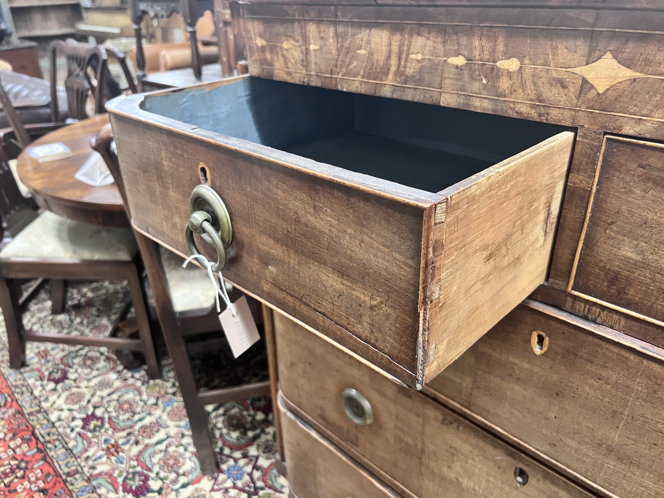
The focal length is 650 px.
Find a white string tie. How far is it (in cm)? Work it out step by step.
Position in the image: (214, 283)
Endpoints: (194, 254), (236, 315)
Span in the image = sqrt((236 - 194)^2 + (315 - 254)^2) = 74 px
Physical span ≈ 7.1 cm
Distance from the camera = focal length * physical span / span in the image = 650 * 7.1 / 74 = 62.4 cm
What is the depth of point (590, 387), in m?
0.551
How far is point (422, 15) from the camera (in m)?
0.547
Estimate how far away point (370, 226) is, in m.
0.456
